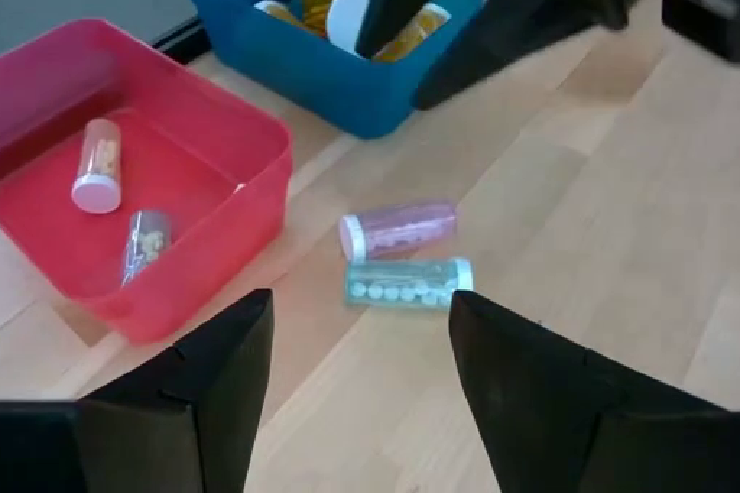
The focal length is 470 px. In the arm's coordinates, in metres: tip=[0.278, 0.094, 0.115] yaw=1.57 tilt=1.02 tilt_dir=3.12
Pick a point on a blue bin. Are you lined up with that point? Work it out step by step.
Blue bin: pixel (350, 100)
Going straight down, the gripper lands at: (332, 457)
Error right in the image ≈ 0.013 m
Error up in the image ≈ 0.207 m
Image right, in the arm's axes = (cos(yaw), sin(yaw)) = (cos(1.57), sin(1.57)) = (0.001, 1.000)
Image up, in the arm's axes = (-sin(yaw), cos(yaw)) = (-1.000, 0.001)
Move = error right * image right + error up * image up = 0.013 * (0.001, 1.000) + 0.207 * (-1.000, 0.001) = (-0.207, 0.013) m
Goal = tip + move = (0.278, 0.094) + (-0.207, 0.013) = (0.071, 0.107) m
Distance to move = sqrt((-0.207)^2 + 0.013^2) = 0.207 m
Lined up (within 0.02 m)? 0.207 >= 0.02, so no
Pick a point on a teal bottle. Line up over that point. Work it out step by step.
Teal bottle: pixel (408, 282)
Going straight down, the gripper lands at: (332, 457)
Error right in the image ≈ 0.039 m
Error up in the image ≈ 0.080 m
Image right, in the arm's axes = (cos(yaw), sin(yaw)) = (cos(1.57), sin(1.57)) = (0.001, 1.000)
Image up, in the arm's axes = (-sin(yaw), cos(yaw)) = (-1.000, 0.001)
Move = error right * image right + error up * image up = 0.039 * (0.001, 1.000) + 0.080 * (-1.000, 0.001) = (-0.080, 0.039) m
Goal = tip + move = (0.278, 0.094) + (-0.080, 0.039) = (0.198, 0.133) m
Distance to move = sqrt((-0.080)^2 + 0.039^2) = 0.089 m
Lined up already (within 0.02 m)? 0.089 >= 0.02, so no
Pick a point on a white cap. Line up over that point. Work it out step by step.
White cap: pixel (97, 195)
Going straight down, the gripper lands at: (332, 457)
Error right in the image ≈ -0.138 m
Error up in the image ≈ 0.139 m
Image right, in the arm's axes = (cos(yaw), sin(yaw)) = (cos(1.57), sin(1.57)) = (0.001, 1.000)
Image up, in the arm's axes = (-sin(yaw), cos(yaw)) = (-1.000, 0.001)
Move = error right * image right + error up * image up = -0.138 * (0.001, 1.000) + 0.139 * (-1.000, 0.001) = (-0.139, -0.138) m
Goal = tip + move = (0.278, 0.094) + (-0.139, -0.138) = (0.139, -0.044) m
Distance to move = sqrt((-0.139)^2 + (-0.138)^2) = 0.196 m
Lined up already (within 0.02 m)? 0.196 >= 0.02, so no
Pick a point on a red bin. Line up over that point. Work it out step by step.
Red bin: pixel (230, 123)
Going straight down, the gripper lands at: (332, 457)
Error right in the image ≈ -0.058 m
Error up in the image ≈ 0.164 m
Image right, in the arm's axes = (cos(yaw), sin(yaw)) = (cos(1.57), sin(1.57)) = (0.001, 1.000)
Image up, in the arm's axes = (-sin(yaw), cos(yaw)) = (-1.000, 0.001)
Move = error right * image right + error up * image up = -0.058 * (0.001, 1.000) + 0.164 * (-1.000, 0.001) = (-0.164, -0.058) m
Goal = tip + move = (0.278, 0.094) + (-0.164, -0.058) = (0.114, 0.036) m
Distance to move = sqrt((-0.164)^2 + (-0.058)^2) = 0.174 m
Lined up already (within 0.02 m)? 0.174 >= 0.02, so no
